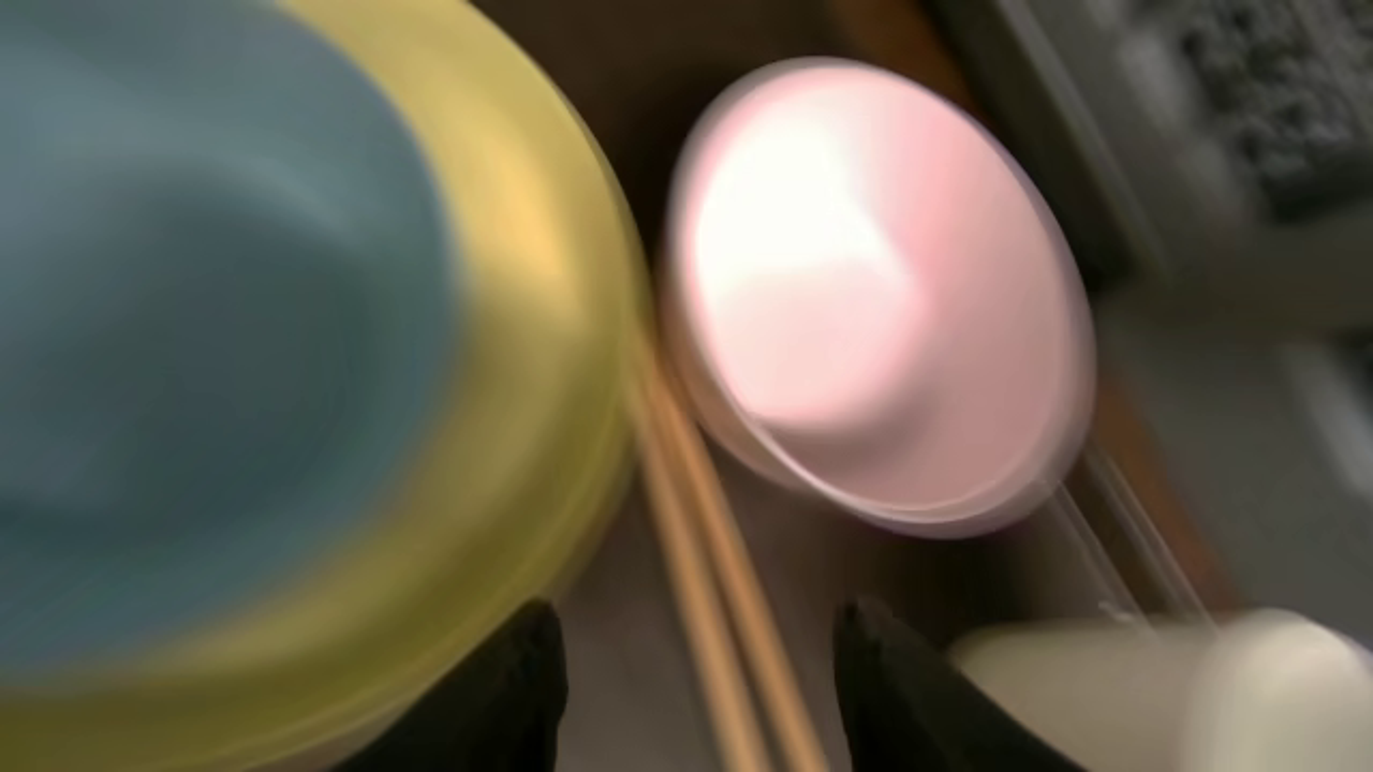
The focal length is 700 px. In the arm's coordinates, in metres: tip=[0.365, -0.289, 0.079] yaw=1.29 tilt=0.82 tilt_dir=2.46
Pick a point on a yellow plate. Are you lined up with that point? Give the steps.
Yellow plate: pixel (284, 678)
Spot straight below the gripper: (554, 611)
Offset right in the image ≈ -0.055 m
Offset up in the image ≈ -0.012 m
Image right, in the arm's axes = (cos(yaw), sin(yaw)) = (cos(1.29), sin(1.29)) = (0.277, 0.961)
Image up, in the arm's axes = (-sin(yaw), cos(yaw)) = (-0.961, 0.277)
Move = offset right × image right + offset up × image up = -0.055 × (0.277, 0.961) + (-0.012) × (-0.961, 0.277) = (-0.004, -0.056) m
Goal = tip + move = (0.365, -0.289) + (-0.004, -0.056) = (0.361, -0.345) m
Length of the move = √((-0.004)² + (-0.056)²) = 0.056 m
Lined up (within 0.02 m)? 0.056 ≥ 0.02, so no
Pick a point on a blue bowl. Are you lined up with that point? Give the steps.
Blue bowl: pixel (230, 312)
Spot straight below the gripper: (554, 611)
Offset right in the image ≈ -0.078 m
Offset up in the image ≈ 0.065 m
Image right, in the arm's axes = (cos(yaw), sin(yaw)) = (cos(1.29), sin(1.29)) = (0.277, 0.961)
Image up, in the arm's axes = (-sin(yaw), cos(yaw)) = (-0.961, 0.277)
Move = offset right × image right + offset up × image up = -0.078 × (0.277, 0.961) + 0.065 × (-0.961, 0.277) = (-0.084, -0.057) m
Goal = tip + move = (0.365, -0.289) + (-0.084, -0.057) = (0.281, -0.346) m
Length of the move = √((-0.084)² + (-0.057)²) = 0.102 m
Lined up (within 0.02 m)? 0.102 ≥ 0.02, so no
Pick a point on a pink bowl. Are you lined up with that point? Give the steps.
Pink bowl: pixel (874, 303)
Spot straight below the gripper: (554, 611)
Offset right in the image ≈ 0.096 m
Offset up in the image ≈ 0.094 m
Image right, in the arm's axes = (cos(yaw), sin(yaw)) = (cos(1.29), sin(1.29)) = (0.277, 0.961)
Image up, in the arm's axes = (-sin(yaw), cos(yaw)) = (-0.961, 0.277)
Move = offset right × image right + offset up × image up = 0.096 × (0.277, 0.961) + 0.094 × (-0.961, 0.277) = (-0.064, 0.118) m
Goal = tip + move = (0.365, -0.289) + (-0.064, 0.118) = (0.301, -0.171) m
Length of the move = √((-0.064)² + 0.118²) = 0.134 m
Lined up (within 0.02 m)? 0.134 ≥ 0.02, so no
